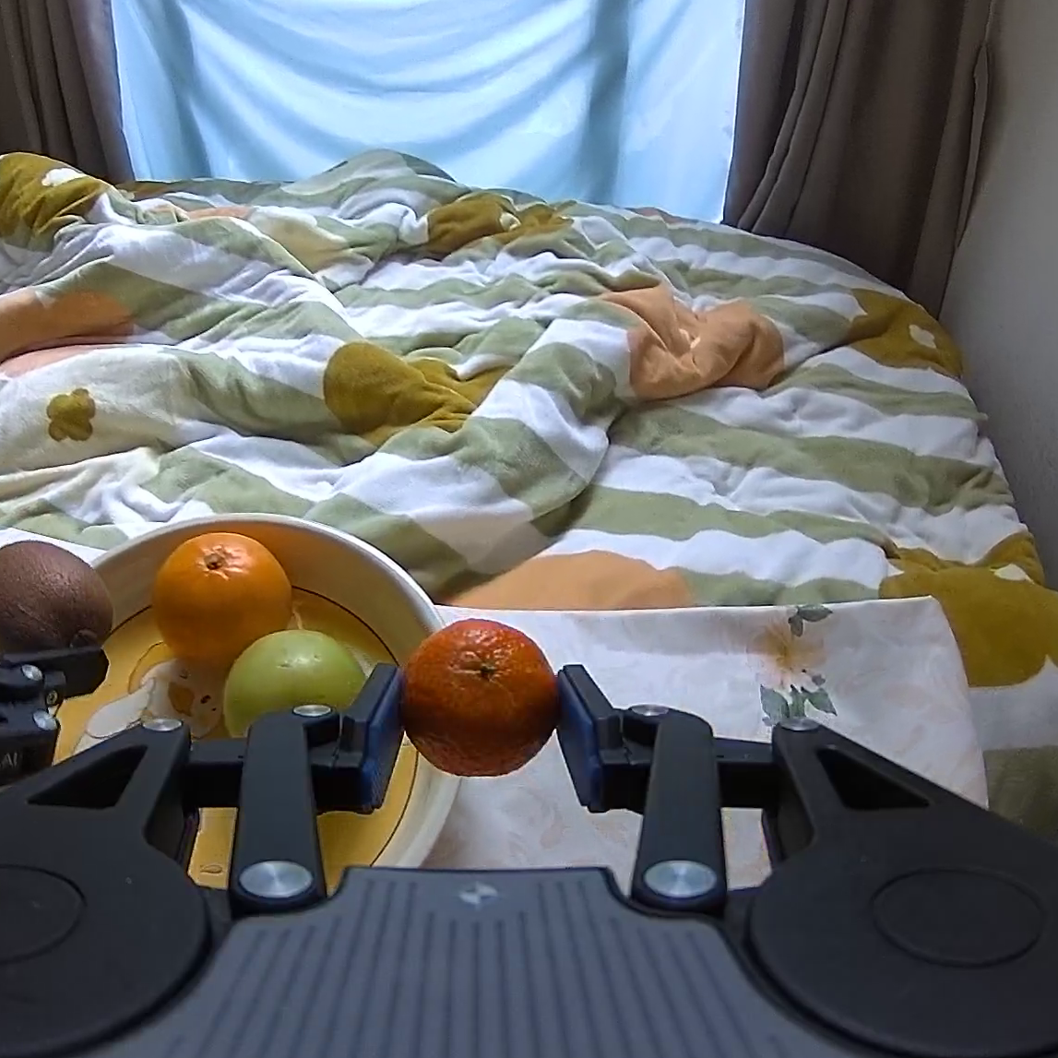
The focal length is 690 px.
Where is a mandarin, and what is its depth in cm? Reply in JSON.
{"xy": [478, 709], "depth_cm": 12.3}
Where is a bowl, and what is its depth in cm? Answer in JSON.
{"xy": [350, 593], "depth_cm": 28.8}
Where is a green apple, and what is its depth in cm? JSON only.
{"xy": [289, 668], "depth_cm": 21.9}
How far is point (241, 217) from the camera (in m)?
0.913
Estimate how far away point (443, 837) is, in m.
0.232
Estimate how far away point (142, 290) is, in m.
0.777
